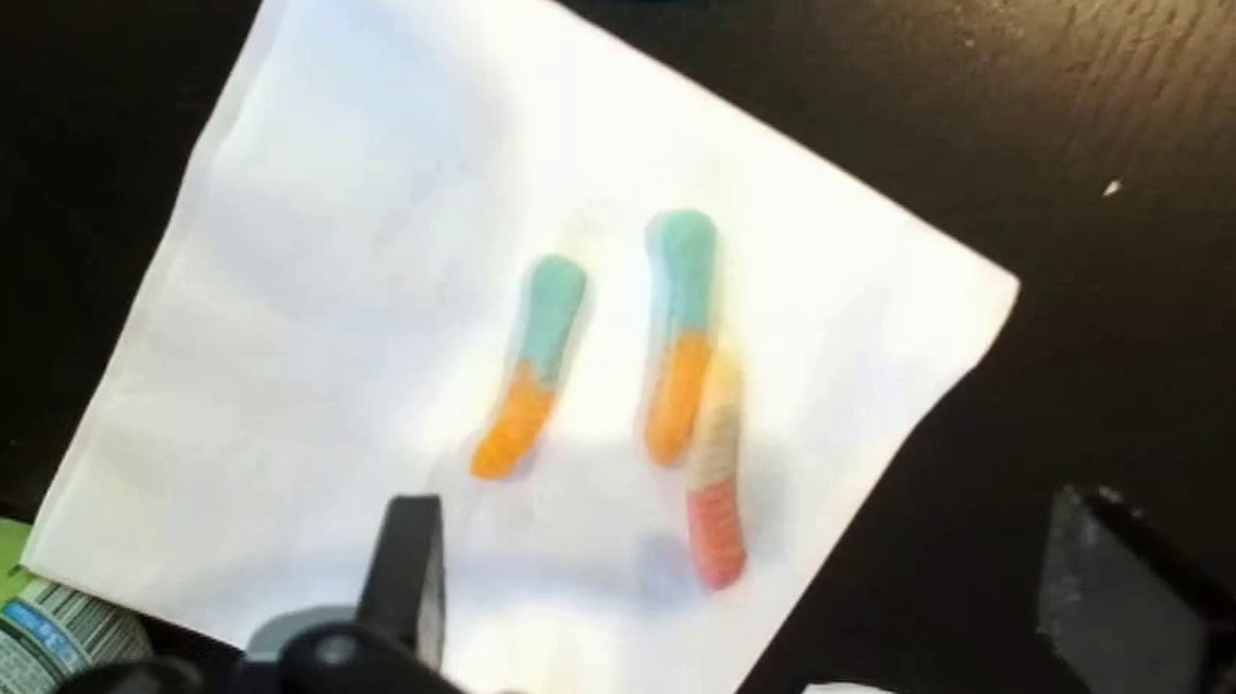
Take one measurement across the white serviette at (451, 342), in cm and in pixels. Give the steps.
True size ≈ 16.7 cm
Edge pixels: (171, 219), (851, 519)
Size in the image = √((851 - 171)² + (519 - 219)²) = 743 px
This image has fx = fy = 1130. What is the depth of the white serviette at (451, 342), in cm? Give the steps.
Depth = focal length × true size / size in the image = 1130 × 16.7 / 743 = 25.4 cm
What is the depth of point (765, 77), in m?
0.232
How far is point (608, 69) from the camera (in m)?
0.233
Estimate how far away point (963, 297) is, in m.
0.243
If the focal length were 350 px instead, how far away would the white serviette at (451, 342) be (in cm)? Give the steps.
Depth = focal length × true size / size in the image = 350 × 16.7 / 743 = 7.9 cm
